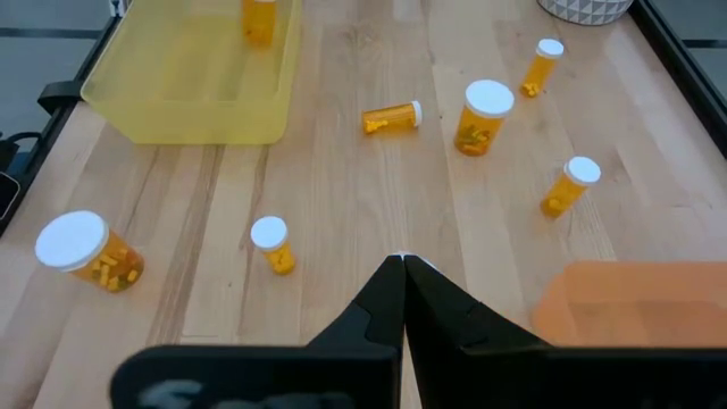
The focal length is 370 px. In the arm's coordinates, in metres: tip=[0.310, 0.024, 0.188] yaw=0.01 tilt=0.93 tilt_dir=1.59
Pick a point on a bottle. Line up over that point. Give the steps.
Bottle: at (82, 249)
Spot straight below the gripper: (382, 374)
Error right in the image ≈ -0.211 m
Error up in the image ≈ 0.069 m
Image right, in the arm's axes = (cos(yaw), sin(yaw)) = (cos(0.01), sin(0.01)) = (1.000, 0.010)
Image up, in the arm's axes = (-sin(yaw), cos(yaw)) = (-0.010, 1.000)
Move = error right · image right + error up · image up = -0.211 · (1.000, 0.010) + 0.069 · (-0.010, 1.000) = (-0.212, 0.067) m
Target = tip + move = (0.310, 0.024) + (-0.212, 0.067) = (0.098, 0.091) m
Distance to move = √((-0.212)² + 0.067²) = 0.222 m
Lined up before the move (within 0.02 m)? 0.222 ≥ 0.02, so no
